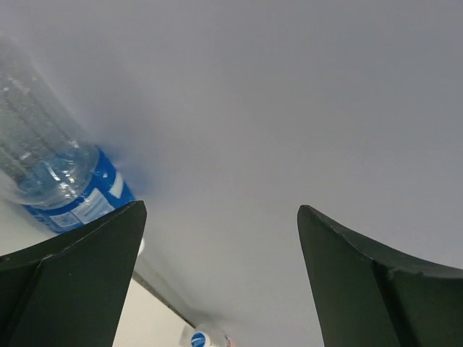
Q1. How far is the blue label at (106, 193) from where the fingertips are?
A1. roughly 10.1 cm

